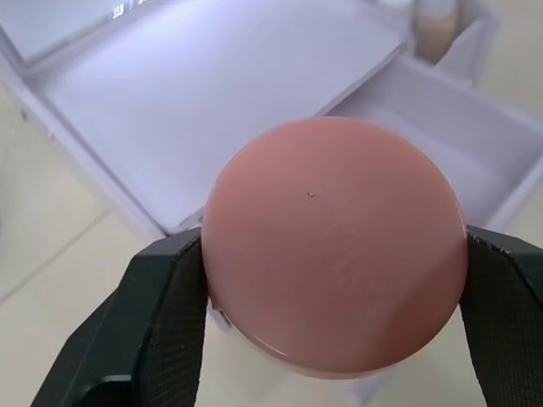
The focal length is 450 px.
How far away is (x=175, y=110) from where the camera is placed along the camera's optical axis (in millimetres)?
219

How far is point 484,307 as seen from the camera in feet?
0.28

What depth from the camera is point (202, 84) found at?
227 millimetres

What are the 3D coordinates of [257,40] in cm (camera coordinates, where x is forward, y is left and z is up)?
(23.9, 0.8, 8.6)

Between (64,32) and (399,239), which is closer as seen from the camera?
(399,239)

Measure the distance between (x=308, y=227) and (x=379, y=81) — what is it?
17.2 centimetres

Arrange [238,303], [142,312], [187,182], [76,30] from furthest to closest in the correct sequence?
[76,30], [187,182], [238,303], [142,312]

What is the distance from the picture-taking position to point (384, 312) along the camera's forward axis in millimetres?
86

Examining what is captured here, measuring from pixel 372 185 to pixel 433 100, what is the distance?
150 millimetres

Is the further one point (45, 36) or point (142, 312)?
point (45, 36)

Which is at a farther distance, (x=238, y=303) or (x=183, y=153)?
(x=183, y=153)

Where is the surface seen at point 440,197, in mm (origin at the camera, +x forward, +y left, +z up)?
(95, -36, 1)

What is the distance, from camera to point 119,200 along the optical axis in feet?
0.62

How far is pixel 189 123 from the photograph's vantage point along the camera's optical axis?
213 millimetres

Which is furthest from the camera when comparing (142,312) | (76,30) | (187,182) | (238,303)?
(76,30)

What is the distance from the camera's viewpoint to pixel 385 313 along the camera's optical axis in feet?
0.28

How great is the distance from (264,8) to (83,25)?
10.3 centimetres

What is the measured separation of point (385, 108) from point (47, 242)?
0.25 metres

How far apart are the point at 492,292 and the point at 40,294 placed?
303mm

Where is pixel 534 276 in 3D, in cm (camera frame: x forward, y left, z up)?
(6.9, -4.1, -1.2)

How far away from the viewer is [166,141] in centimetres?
20.9

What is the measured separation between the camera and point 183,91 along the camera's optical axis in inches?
8.89
